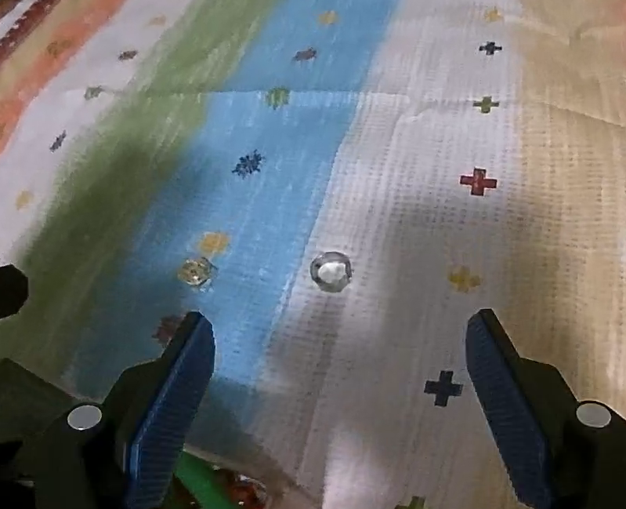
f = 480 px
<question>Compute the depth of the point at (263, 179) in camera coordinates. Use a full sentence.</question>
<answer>The photo places the point at (263, 179) at a depth of 11.5 inches.</answer>
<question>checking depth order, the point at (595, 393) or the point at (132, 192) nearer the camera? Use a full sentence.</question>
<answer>Of the point at (595, 393) and the point at (132, 192), the camera is closer to the point at (595, 393).</answer>
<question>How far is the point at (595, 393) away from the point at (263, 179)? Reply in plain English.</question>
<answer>Straight-line distance, the point at (595, 393) to the point at (263, 179): 8.6 inches.</answer>
